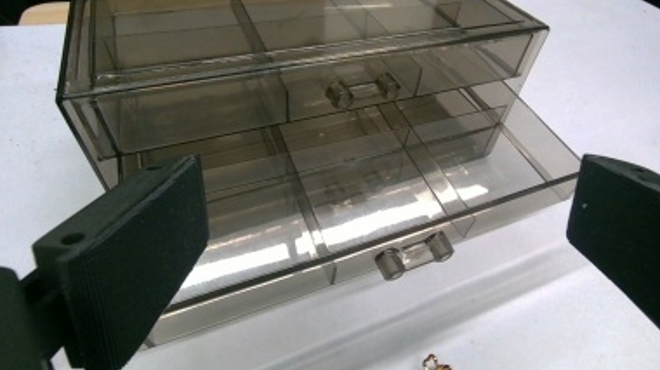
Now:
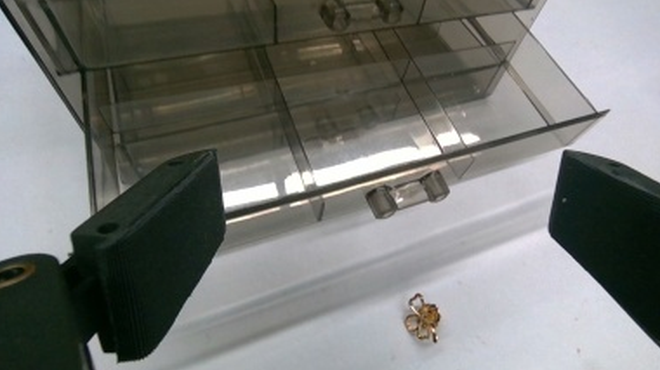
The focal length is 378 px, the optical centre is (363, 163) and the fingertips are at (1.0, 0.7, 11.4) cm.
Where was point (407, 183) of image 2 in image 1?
[413, 244]
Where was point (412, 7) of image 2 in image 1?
[408, 84]
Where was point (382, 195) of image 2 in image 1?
[390, 257]
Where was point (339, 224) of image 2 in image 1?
[351, 287]
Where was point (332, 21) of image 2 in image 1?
[337, 101]
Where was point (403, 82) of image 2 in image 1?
[405, 148]
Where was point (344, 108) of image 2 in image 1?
[352, 174]
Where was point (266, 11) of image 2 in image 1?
[279, 96]
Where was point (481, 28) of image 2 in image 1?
[476, 95]
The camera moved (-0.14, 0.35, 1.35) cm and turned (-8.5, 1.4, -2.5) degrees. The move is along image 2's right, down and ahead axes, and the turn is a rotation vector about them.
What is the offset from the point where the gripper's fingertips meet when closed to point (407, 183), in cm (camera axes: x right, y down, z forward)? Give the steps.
Same point in image 1: (413, 244)
Lens distortion: small
Corrected for the turn = (413, 244) rotated by (8.5, -1.4, 2.5) degrees = (400, 188)
Disparity in x = 400 - 407 = -7 px, too small to triangulate
Depth by eye ≈ 15.7 cm
Right of the camera = (x - centre x) × depth / focal length = (407 - 363) × 15.7 / 378 = 1.8 cm
Down from the camera = (y - centre y) × depth / focal length = (183 - 163) × 15.7 / 378 = 0.8 cm
Offset = (right, down, depth) - fingertips = (1.8, 0.8, 15.7) - (1.0, 0.7, 11.4) = (0.8, 0.1, 4.3) cm
Would the fingertips close on that exact spot? no
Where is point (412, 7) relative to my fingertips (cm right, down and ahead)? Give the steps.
Same point in image 1: (408, 84)
Lens distortion: small
Corrected for the turn = (408, 84) rotated by (8.5, -1.4, 2.5) degrees = (405, 25)
Disparity in y = 25 - 7 = 18 px
Pixels from centre = 25 - 163 = -138 px
Depth = (focal length × move down - pixels from centre × move ahead) / disparity = (378 × 0.35 - (-138) × 1.35) / 18 = (132.3 - (-186.3)) / 18 = 318.6 / 18 = 17.7 cm
Right of the camera = (x - centre x) × depth / focal length = (412 - 363) × 17.7 / 378 = 2.3 cm
Down from the camera = (y - centre y) × depth / focal length = (7 - 163) × 17.7 / 378 = -7.3 cm
Offset = (right, down, depth) - fingertips = (2.3, -7.3, 17.7) - (1.0, 0.7, 11.4) = (1.3, -8.0, 6.3) cm
Would the fingertips close on that exact spot? no
